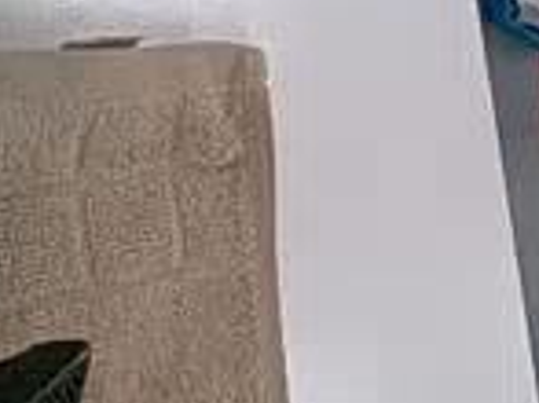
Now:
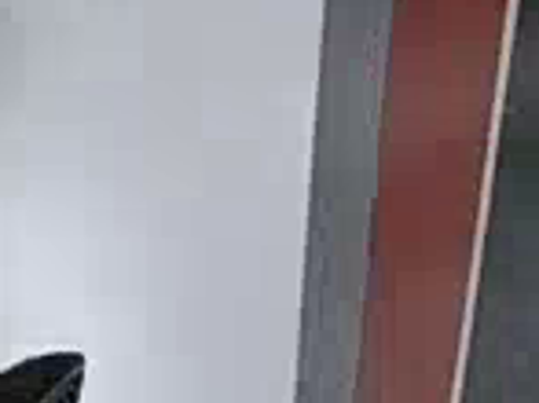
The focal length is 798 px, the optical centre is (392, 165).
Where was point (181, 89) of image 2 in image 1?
[393, 372]
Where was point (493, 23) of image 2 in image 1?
out of view
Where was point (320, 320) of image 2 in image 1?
out of view
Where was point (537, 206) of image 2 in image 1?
out of view
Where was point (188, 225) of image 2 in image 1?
out of view
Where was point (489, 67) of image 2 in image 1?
out of view
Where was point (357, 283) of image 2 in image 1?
out of view
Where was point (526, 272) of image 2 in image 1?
out of view
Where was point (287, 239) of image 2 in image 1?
out of view
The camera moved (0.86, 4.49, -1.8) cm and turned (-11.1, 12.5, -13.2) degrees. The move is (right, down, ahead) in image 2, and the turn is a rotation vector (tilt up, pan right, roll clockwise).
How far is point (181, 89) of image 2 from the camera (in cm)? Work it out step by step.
In image 1: (393, 372)
Lens distortion: small
With the camera's turn undone = (393, 372) rotated by (11.1, -12.5, 13.2) degrees = (190, 192)
Parallax in y = 192 − 89 = 103 px
Pixels from centre = 192 − 165 = 27 px
Depth = (focal length × move down − pixels from centre × move ahead) ÷ parallax = (798 × 4.49 − 27 × (-1.8)) ÷ 103 = (3583.02 − (-48.6)) ÷ 103 = 3631.62 ÷ 103 = 35.3 cm
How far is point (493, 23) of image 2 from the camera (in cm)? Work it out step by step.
In image 1: out of view, so can't triangulate
Estimated depth ≈ 283.4 cm
